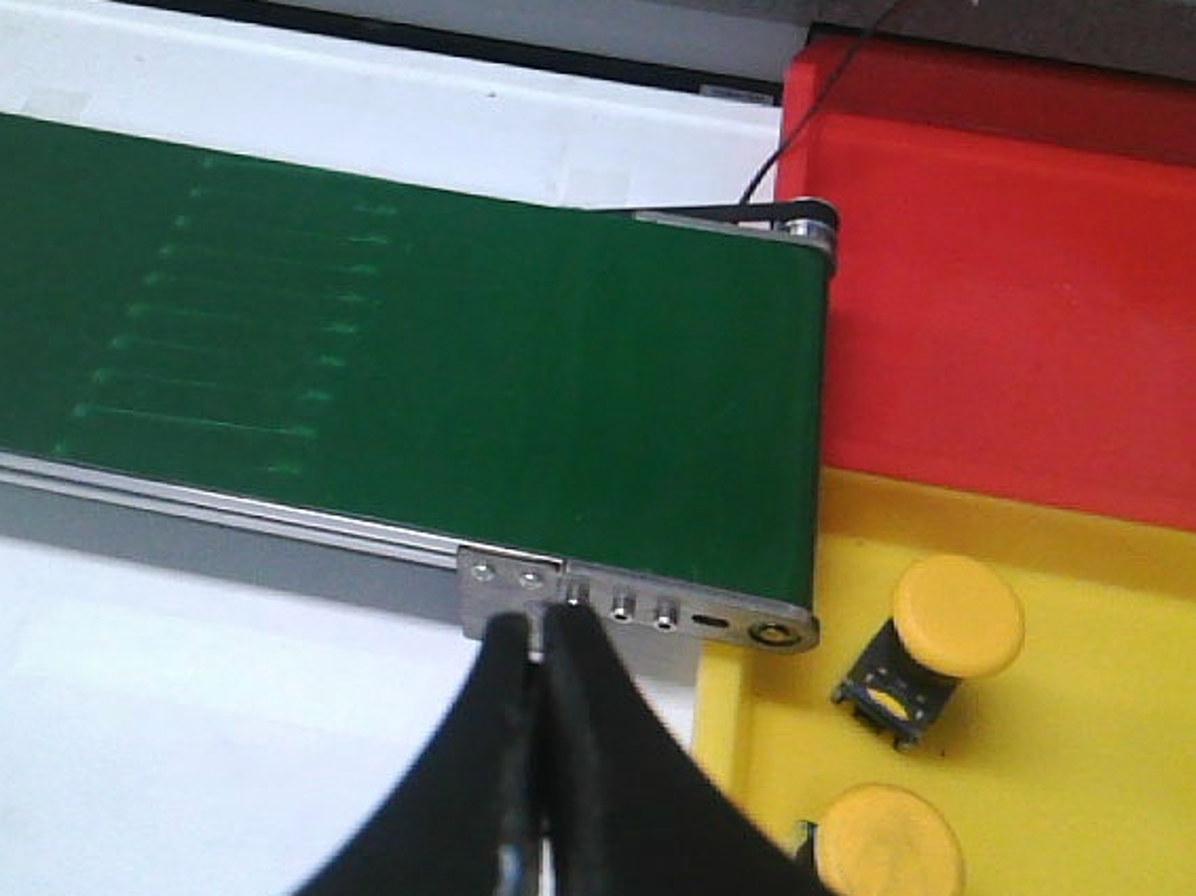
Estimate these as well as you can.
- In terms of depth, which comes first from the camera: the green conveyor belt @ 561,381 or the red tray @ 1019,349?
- Of the red tray @ 1019,349 and the green conveyor belt @ 561,381, the one nearer the lens is the green conveyor belt.
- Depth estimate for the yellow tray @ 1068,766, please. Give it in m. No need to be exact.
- The camera is separated from the yellow tray @ 1068,766 by 0.36 meters.
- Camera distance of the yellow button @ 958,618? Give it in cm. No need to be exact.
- The distance from the camera to the yellow button @ 958,618 is 31 centimeters.
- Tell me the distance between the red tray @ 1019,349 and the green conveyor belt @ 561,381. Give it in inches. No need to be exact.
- Taking depth into account, the red tray @ 1019,349 and the green conveyor belt @ 561,381 are 9 inches apart.
